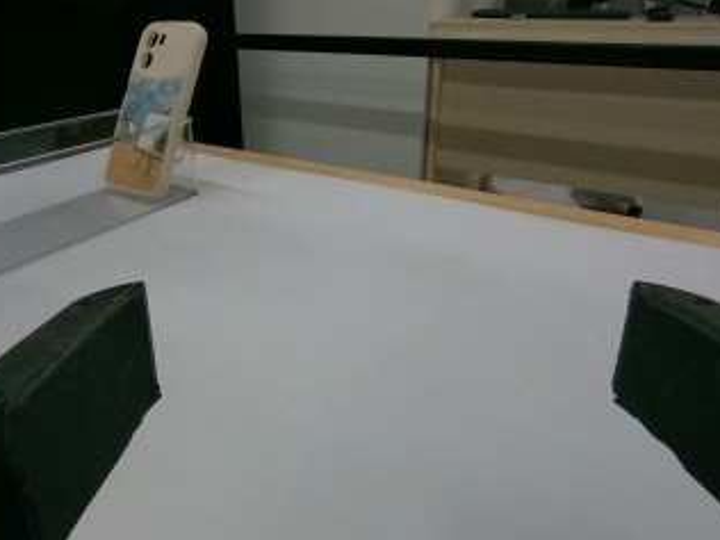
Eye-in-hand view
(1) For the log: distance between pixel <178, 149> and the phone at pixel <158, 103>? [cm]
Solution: 4.4
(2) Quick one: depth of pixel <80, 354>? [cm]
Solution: 6.9
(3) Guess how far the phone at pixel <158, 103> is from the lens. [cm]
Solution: 44.9
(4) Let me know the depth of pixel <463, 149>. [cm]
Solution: 154.5
